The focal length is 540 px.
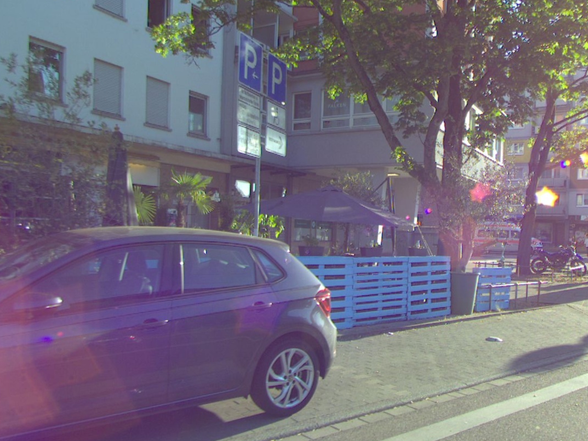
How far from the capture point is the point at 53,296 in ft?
10.8

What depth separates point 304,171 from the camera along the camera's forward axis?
24533 millimetres

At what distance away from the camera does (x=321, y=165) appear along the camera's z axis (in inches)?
941

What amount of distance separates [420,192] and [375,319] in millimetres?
2941

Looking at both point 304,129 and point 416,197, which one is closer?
point 416,197

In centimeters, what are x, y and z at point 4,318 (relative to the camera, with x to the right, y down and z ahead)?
(-166, 54, 321)

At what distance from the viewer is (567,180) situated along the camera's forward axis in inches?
2245

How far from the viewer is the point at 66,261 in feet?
11.8

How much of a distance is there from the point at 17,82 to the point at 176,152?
13.3 m

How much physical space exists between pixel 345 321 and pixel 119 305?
15.3 feet

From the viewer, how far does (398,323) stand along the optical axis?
813 centimetres

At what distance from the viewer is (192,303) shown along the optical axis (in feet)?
12.8

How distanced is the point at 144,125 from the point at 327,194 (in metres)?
10.5

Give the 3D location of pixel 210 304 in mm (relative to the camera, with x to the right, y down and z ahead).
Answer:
(-602, 590, 3971)

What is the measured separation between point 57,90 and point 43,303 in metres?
3.01

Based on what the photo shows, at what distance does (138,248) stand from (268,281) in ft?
3.42

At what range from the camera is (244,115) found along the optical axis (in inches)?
269

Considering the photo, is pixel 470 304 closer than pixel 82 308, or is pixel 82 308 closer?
pixel 82 308

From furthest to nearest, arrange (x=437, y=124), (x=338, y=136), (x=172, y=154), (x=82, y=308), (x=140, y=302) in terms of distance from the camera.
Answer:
(x=338, y=136) → (x=172, y=154) → (x=437, y=124) → (x=140, y=302) → (x=82, y=308)

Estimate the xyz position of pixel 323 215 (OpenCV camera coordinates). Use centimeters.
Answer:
(46, -7, 832)

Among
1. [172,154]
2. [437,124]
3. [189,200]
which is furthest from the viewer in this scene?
[172,154]

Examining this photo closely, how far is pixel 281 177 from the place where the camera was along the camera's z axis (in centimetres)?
2461

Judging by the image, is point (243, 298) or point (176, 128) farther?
point (176, 128)
